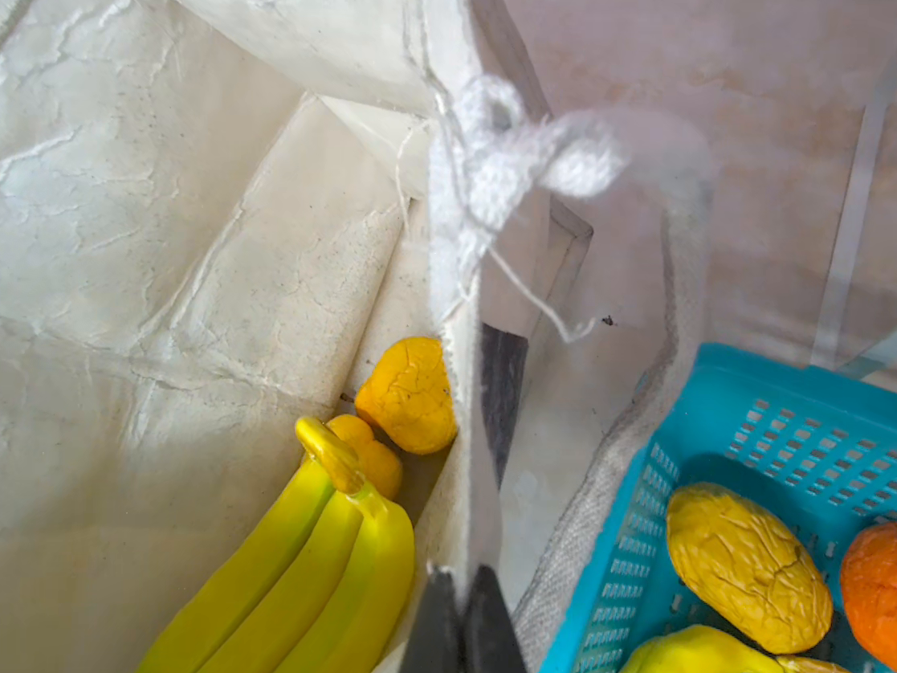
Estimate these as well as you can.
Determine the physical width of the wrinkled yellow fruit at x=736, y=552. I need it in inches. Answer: 2.0 in
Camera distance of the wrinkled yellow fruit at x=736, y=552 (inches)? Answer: 10.4 in
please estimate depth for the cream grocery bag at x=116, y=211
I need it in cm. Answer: 24.9 cm
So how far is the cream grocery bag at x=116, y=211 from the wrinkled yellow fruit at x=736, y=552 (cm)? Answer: 33.2 cm
